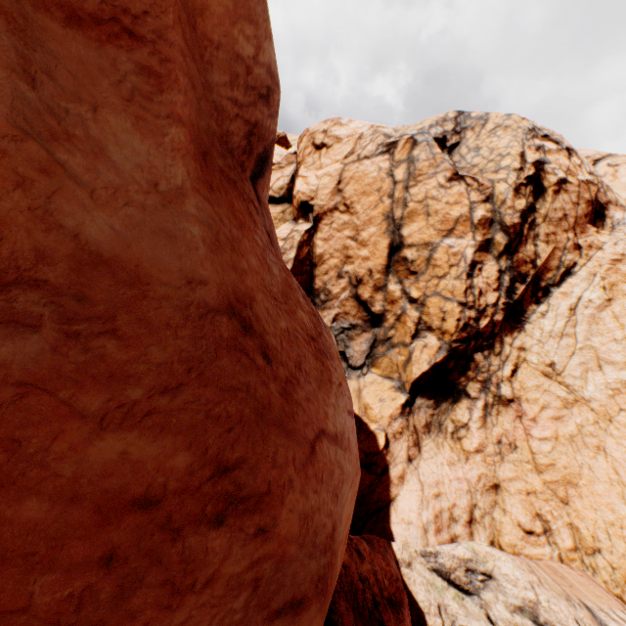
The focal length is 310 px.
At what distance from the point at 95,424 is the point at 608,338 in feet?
77.5

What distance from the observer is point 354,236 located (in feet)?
64.6

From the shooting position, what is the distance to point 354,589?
30.0 feet

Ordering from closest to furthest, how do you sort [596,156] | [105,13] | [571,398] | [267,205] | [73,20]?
[73,20] < [105,13] < [267,205] < [571,398] < [596,156]

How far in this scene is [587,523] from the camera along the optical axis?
47.9 ft

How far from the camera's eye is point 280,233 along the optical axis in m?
21.7

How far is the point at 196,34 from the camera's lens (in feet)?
6.68

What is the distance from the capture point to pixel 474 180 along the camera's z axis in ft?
56.4

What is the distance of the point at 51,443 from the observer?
1154mm

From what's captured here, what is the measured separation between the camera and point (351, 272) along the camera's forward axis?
778 inches

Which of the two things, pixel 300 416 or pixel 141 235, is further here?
pixel 300 416

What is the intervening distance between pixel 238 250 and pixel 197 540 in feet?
5.69

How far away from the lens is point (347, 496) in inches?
126

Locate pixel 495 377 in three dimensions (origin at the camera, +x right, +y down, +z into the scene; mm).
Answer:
(9990, 3508, 17141)

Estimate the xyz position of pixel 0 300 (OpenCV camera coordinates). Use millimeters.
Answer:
(-1077, -42, 1079)

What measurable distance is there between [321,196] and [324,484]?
20296 mm

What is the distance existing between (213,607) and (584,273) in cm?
2340

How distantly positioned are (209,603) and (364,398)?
16.9 m

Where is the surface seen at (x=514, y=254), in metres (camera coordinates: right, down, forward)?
(11.28, -3.25, 17.48)

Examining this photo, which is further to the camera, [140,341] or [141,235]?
[141,235]

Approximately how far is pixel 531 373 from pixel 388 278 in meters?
9.37

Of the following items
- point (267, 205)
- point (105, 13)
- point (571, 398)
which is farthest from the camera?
point (571, 398)

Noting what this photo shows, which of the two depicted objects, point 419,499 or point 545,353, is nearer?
point 419,499
